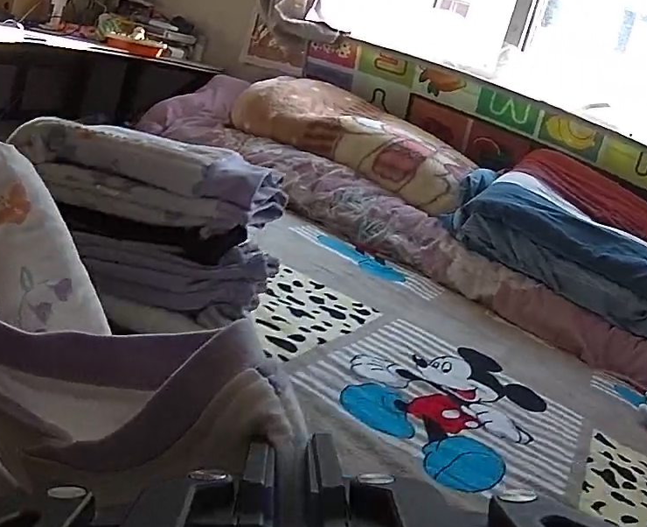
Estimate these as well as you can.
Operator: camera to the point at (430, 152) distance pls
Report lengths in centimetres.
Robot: 138 cm
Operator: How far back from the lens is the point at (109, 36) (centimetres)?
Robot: 170 cm
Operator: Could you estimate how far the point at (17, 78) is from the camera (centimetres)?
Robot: 201 cm
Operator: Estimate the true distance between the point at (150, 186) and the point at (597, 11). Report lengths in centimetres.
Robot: 150 cm
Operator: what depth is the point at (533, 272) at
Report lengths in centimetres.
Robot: 116 cm
